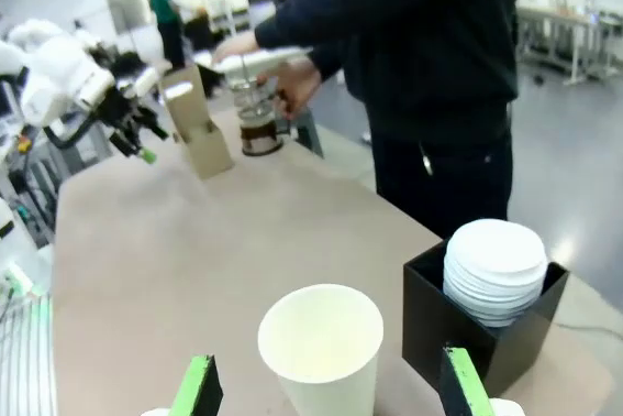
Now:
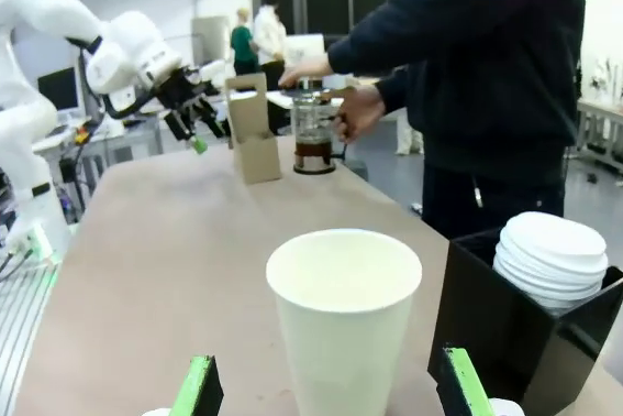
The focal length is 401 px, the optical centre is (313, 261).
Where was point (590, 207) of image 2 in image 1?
[539, 110]
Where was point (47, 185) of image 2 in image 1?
[11, 223]
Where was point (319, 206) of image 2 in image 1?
[275, 193]
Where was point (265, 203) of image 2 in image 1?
[224, 199]
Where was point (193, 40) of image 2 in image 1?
[112, 11]
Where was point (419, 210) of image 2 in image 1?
[369, 141]
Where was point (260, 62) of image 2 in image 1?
[184, 20]
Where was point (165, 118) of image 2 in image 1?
[109, 139]
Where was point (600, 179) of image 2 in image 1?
[547, 80]
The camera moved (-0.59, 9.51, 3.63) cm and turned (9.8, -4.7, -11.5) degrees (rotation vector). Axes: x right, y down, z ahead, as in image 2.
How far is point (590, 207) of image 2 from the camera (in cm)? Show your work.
Same point in image 1: (539, 110)
Lens distortion: too large to triangulate
Estimated depth ≈ 294.0 cm
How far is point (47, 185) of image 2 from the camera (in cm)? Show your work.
Same point in image 1: (11, 223)
Lens distortion: too large to triangulate
Estimated depth ≈ 83.7 cm
